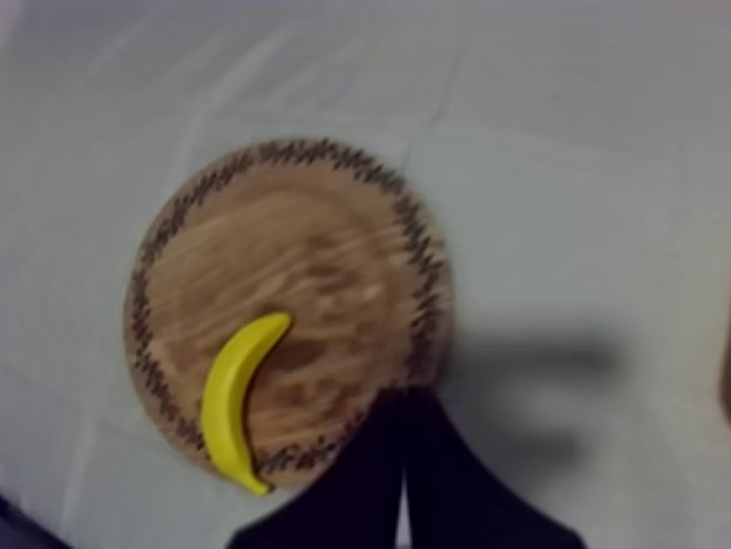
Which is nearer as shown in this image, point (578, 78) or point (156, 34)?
point (578, 78)

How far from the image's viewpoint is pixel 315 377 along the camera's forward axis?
447 mm

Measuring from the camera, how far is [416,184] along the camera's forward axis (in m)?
0.474

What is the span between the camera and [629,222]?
1.381 feet

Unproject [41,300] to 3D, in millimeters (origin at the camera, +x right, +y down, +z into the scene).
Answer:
(-357, 27, 549)

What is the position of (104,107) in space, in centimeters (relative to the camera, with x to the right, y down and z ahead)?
(-31.2, -19.5, 59.9)

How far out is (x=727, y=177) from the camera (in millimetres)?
409

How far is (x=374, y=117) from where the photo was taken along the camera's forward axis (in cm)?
50.3

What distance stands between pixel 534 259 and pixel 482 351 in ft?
0.275

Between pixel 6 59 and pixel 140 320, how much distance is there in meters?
0.544

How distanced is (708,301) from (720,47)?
263 millimetres

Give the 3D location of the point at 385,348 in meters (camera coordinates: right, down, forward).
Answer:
(0.015, 0.057, 0.434)

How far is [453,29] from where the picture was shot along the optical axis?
0.512m

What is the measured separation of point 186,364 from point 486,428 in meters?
0.261

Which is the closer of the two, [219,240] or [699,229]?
[699,229]

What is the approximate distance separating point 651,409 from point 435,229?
220mm

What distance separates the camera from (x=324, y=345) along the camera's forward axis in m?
0.453

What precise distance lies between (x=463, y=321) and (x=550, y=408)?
95mm

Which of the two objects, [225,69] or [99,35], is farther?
[99,35]

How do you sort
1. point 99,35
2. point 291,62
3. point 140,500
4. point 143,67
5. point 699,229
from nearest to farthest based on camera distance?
point 699,229, point 140,500, point 291,62, point 143,67, point 99,35

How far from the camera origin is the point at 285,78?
54.2 centimetres

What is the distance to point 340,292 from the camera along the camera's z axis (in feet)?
1.513

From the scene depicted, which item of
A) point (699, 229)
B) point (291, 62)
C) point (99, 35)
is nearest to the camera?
point (699, 229)
